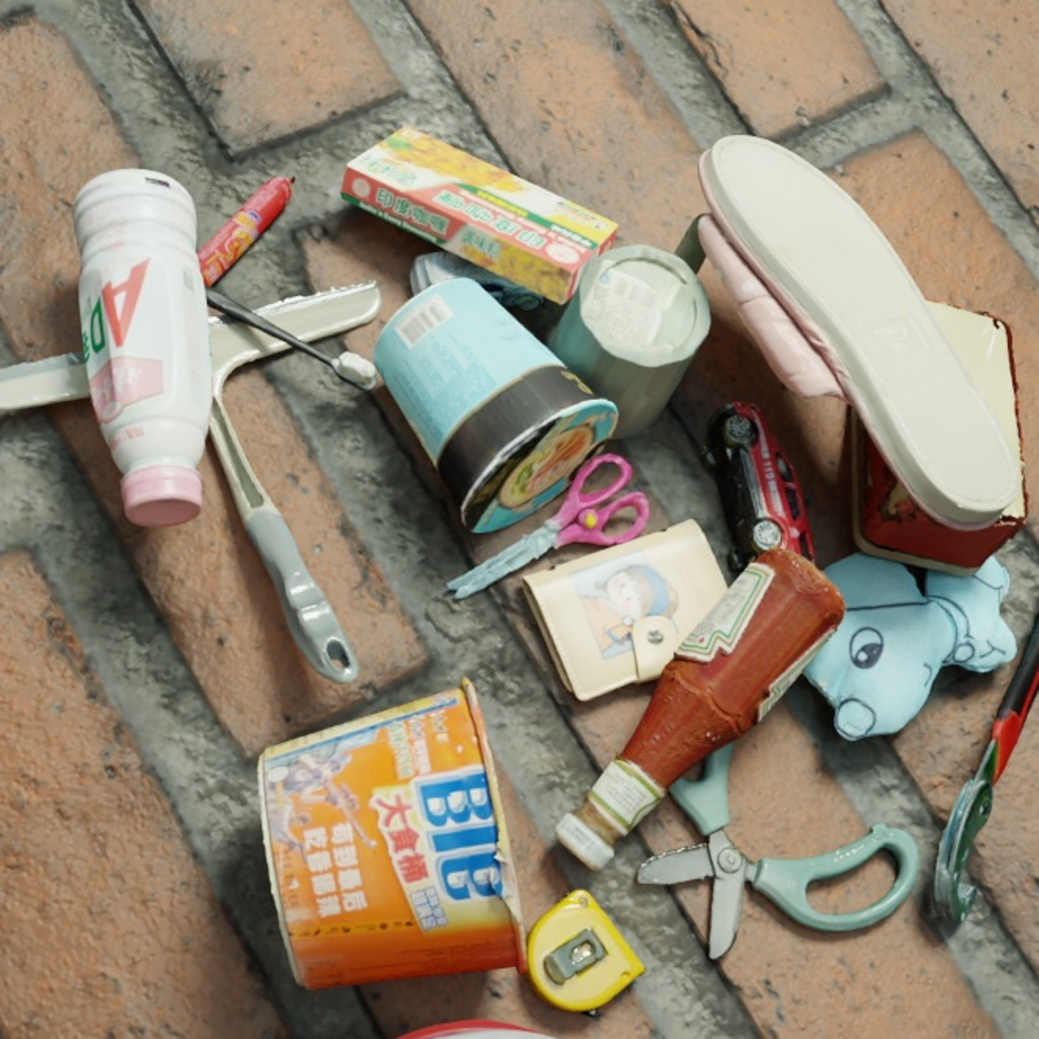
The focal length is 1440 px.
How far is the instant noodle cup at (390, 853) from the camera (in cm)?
72.3
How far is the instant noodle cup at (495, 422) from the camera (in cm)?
83.9
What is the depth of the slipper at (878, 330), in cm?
82.2
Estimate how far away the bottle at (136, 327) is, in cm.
78.3
